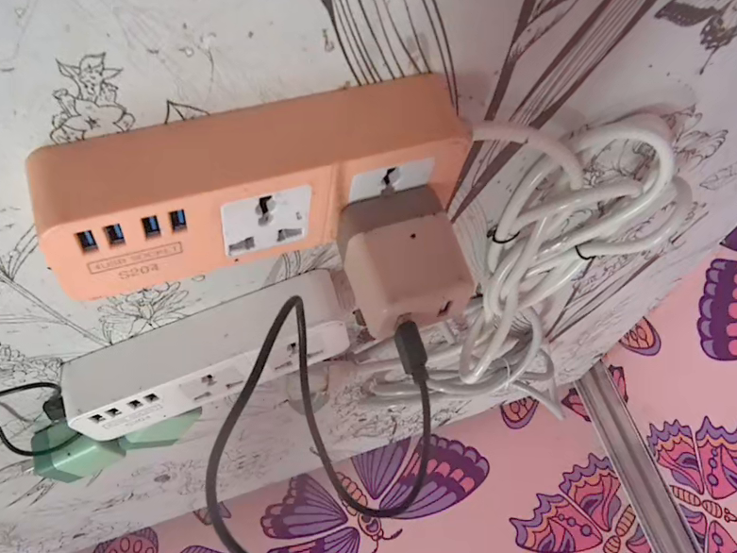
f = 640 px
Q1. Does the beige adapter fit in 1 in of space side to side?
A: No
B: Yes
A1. A: No

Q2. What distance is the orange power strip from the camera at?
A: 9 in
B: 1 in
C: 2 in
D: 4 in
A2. A: 9 in

